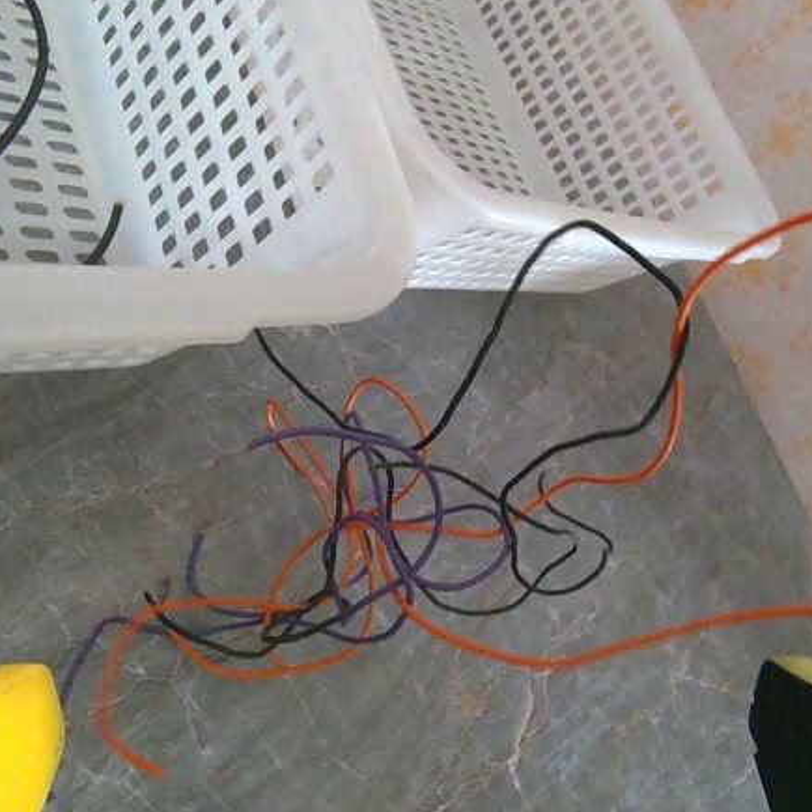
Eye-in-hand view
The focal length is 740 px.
Query: How far to the side of the end effector does the white basket at x=204, y=103 lie?
A) right 6.7 cm B) left 6.7 cm
Result: B) left 6.7 cm
Query: Along the gripper's forward direction, how far do the fingertips have left to the white basket at x=204, y=103?
A) 19.7 cm B) 29.4 cm C) 13.2 cm D) 43.8 cm
Result: A) 19.7 cm
